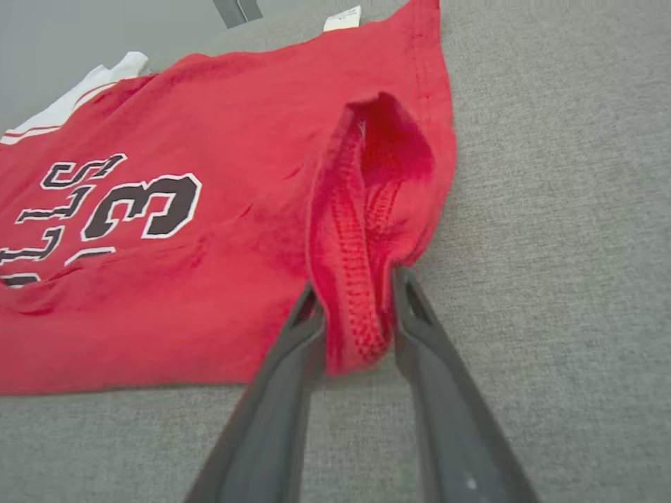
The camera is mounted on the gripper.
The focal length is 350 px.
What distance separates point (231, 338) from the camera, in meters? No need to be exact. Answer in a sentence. Point (231, 338) sits 0.13m from the camera.
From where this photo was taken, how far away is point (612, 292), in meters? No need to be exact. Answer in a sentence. Point (612, 292) is at a depth of 0.11m.
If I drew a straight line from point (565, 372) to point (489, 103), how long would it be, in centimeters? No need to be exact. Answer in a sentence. Going straight from point (565, 372) to point (489, 103) covers 13cm.
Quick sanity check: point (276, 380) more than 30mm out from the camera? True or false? true
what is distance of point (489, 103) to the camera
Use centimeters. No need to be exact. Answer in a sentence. The z-distance from the camera to point (489, 103) is 17cm.
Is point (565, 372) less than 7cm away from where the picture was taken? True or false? false
